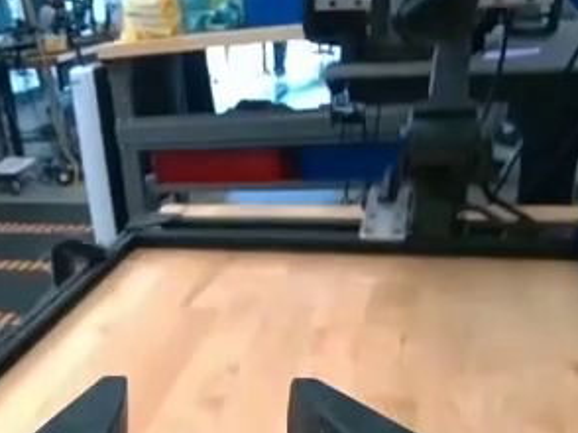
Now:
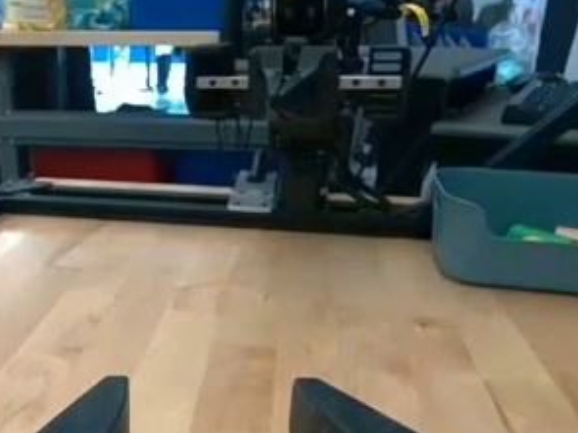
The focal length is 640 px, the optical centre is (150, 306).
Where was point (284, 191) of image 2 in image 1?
[417, 215]
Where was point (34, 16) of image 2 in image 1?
[151, 25]
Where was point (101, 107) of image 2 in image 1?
[219, 106]
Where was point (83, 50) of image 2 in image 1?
[200, 53]
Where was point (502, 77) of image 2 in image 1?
out of view
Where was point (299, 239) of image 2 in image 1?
[436, 266]
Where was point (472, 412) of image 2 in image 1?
out of view
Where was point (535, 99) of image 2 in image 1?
out of view
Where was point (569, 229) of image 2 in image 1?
out of view
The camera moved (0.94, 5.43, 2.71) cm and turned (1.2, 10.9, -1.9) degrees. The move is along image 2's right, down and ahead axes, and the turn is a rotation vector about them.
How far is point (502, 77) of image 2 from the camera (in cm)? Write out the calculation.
Same point in image 1: out of view, so can't triangulate
Depth by eye: about 140.2 cm
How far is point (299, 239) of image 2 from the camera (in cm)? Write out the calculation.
Same point in image 1: (436, 266)
Lens distortion: small
Corrected for the turn = (436, 266) rotated by (-1.2, -10.9, 1.9) degrees = (301, 289)
Shift in y = 289 - 239 = 50 px
Pixels from centre = 289 - 306 = -17 px
Depth = (focal length * move down - pixels from centre * move ahead) / shift = (640 * 5.43 - (-17) * 2.71) / 50 = (3475.2 - (-46.07)) / 50 = 3521.27 / 50 = 70.4 cm
